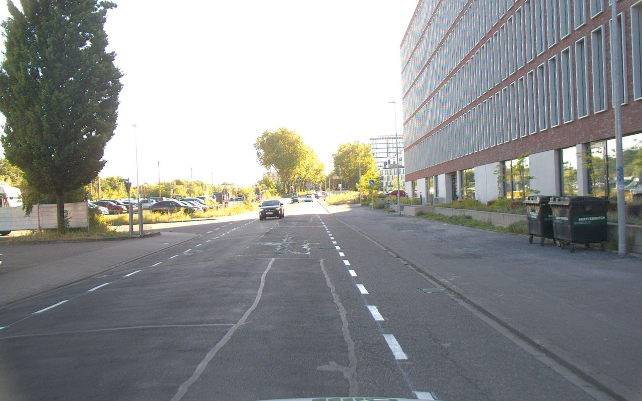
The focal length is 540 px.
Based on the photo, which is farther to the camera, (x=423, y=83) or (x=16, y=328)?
(x=423, y=83)

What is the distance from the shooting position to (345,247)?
1656 centimetres

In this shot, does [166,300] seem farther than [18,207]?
No

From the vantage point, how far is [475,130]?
37740 mm

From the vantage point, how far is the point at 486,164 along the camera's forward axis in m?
35.3

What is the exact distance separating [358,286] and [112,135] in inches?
852

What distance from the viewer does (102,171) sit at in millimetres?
26756

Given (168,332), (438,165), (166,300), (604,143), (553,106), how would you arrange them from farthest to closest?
(438,165), (553,106), (604,143), (166,300), (168,332)

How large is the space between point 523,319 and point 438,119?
45056 millimetres

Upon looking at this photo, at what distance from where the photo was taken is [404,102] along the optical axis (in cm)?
7324

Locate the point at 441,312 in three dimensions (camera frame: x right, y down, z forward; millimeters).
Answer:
(1562, 1481, 7286)

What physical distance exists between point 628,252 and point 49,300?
12.1 metres

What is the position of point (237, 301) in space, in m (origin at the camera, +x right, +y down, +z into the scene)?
(-1.27, 1.43, 7.75)

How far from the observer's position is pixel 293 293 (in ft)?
27.7

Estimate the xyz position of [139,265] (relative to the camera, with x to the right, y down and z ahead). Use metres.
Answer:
(-5.29, 1.84, 15.29)

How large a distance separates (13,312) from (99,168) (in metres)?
18.9

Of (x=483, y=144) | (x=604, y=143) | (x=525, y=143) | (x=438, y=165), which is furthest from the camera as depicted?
(x=438, y=165)

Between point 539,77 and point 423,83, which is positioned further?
point 423,83

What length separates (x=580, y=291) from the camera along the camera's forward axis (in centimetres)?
829

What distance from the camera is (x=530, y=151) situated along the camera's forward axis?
1079 inches

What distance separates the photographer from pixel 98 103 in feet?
83.8

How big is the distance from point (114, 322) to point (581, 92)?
66.3ft

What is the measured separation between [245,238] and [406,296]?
46.8ft
